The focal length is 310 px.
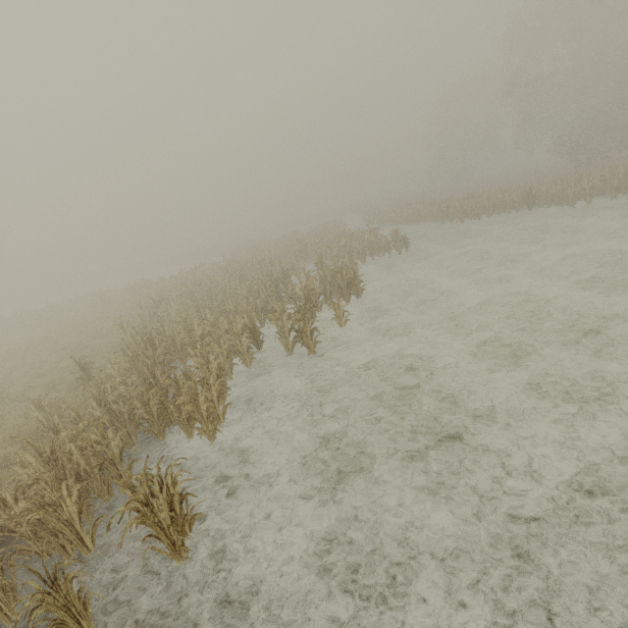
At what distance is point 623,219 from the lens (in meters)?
15.9

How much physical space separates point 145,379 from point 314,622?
625cm

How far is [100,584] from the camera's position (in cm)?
491

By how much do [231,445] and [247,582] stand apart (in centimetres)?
304

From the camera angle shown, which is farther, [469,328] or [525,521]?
[469,328]

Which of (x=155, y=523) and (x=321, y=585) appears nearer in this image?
(x=321, y=585)

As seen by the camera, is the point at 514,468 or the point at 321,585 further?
the point at 514,468

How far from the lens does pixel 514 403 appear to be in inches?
255

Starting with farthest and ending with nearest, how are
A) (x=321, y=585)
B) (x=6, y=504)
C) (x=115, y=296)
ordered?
(x=115, y=296) > (x=6, y=504) > (x=321, y=585)

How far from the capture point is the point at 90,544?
5340 mm

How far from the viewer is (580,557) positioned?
153 inches

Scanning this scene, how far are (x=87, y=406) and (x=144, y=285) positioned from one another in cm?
1898

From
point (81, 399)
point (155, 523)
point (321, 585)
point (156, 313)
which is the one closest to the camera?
point (321, 585)

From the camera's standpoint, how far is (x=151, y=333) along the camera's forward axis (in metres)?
11.3

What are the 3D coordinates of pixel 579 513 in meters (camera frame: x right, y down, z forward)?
(3.67, 2.76, 4.34)

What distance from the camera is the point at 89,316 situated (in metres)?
24.5

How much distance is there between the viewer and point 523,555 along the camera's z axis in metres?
4.04

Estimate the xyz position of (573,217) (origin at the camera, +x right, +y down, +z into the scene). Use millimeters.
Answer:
(15382, -5728, 18609)

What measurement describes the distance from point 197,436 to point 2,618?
12.9 ft

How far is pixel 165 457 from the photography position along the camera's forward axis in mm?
7359

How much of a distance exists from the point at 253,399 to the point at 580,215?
71.2ft

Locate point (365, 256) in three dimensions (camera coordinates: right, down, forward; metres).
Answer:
(3.36, -3.74, 20.47)
